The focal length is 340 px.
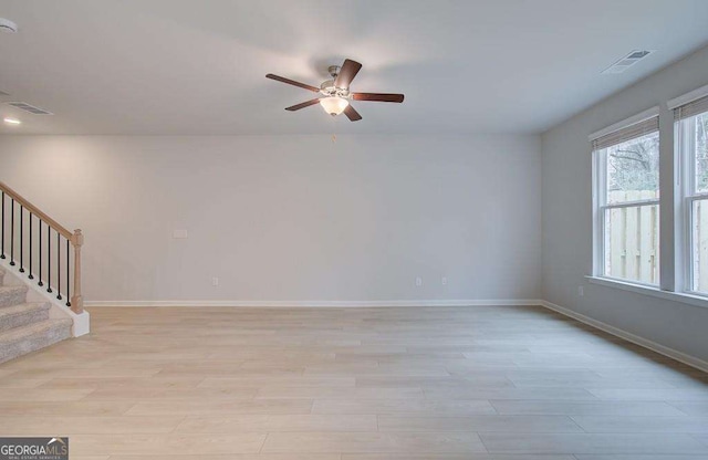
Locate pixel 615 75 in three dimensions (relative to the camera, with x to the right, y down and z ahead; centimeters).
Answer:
(265, -156, 345)

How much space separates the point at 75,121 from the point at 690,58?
718 centimetres

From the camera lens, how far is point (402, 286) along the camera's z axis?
552 cm

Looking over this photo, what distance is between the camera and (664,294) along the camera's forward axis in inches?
127

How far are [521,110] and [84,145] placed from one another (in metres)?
6.69

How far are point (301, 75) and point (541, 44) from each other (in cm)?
219

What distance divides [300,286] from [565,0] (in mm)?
4678

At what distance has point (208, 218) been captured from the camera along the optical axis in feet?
18.3

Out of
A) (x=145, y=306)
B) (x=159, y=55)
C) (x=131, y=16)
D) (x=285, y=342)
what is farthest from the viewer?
(x=145, y=306)

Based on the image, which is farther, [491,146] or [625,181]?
[491,146]

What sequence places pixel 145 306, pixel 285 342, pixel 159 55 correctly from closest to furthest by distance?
pixel 159 55, pixel 285 342, pixel 145 306

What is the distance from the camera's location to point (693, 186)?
3061 millimetres

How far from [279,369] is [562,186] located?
4.61m

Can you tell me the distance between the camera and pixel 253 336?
3867 millimetres

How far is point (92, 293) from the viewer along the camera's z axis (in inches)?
217

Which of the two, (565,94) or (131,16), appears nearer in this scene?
(131,16)

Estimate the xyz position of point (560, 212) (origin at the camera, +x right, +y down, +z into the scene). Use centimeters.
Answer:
(305, -25, 502)

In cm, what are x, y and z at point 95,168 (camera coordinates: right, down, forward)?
(-422, -100, 556)

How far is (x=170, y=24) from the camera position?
2594 mm

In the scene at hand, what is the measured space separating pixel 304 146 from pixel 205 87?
2019 mm

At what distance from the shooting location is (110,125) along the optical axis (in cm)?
504

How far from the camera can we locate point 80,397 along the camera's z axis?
95.0 inches
